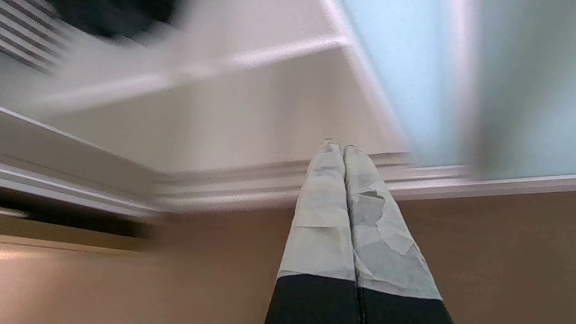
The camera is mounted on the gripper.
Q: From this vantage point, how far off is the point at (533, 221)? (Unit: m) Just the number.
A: 0.753
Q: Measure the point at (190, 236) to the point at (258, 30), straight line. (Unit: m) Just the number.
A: 0.746
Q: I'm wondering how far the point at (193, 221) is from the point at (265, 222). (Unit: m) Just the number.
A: 0.260
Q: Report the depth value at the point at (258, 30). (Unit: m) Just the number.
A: 0.577
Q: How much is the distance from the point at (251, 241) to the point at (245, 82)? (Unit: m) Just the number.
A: 0.487
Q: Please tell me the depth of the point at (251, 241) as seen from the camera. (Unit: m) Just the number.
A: 1.035
